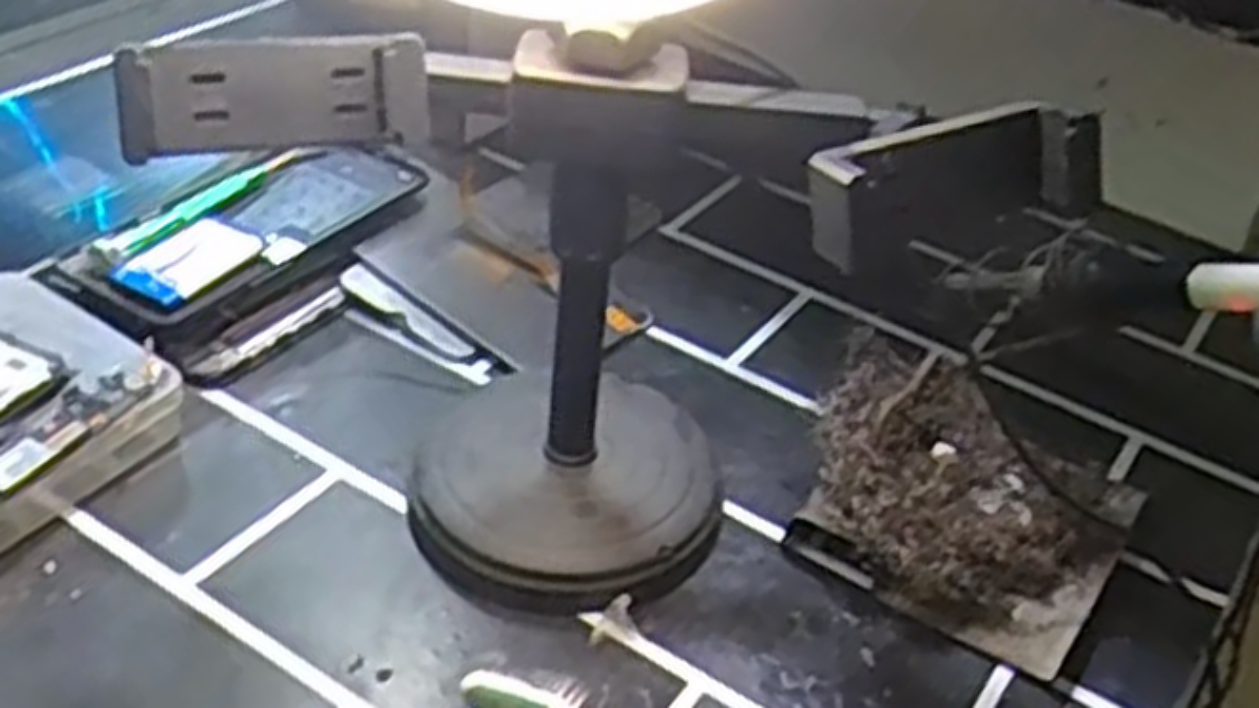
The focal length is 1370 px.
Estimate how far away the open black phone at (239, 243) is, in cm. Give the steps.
Edge pixels: (98, 312), (405, 159)
Actual size parallel to the image plane: about 14.3 cm
Size in the image = sqrt((405 - 98)^2 + (312 - 159)^2) = 343 px
Distance = focal length * actual size / size in the image = 1370 * 14.3 / 343 = 57.1 cm
